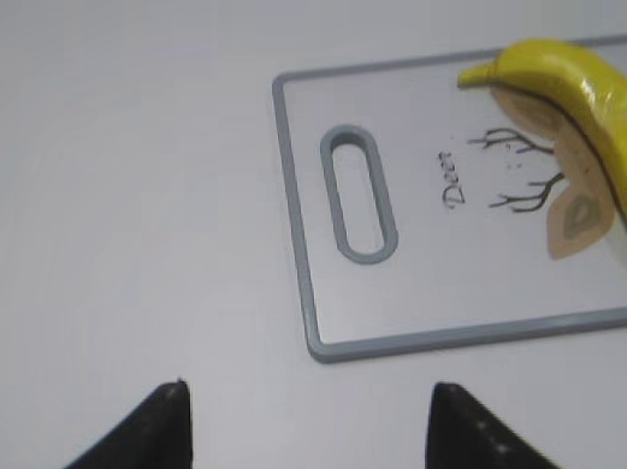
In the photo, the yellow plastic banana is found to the right of the gripper.
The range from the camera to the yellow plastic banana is 40 cm.
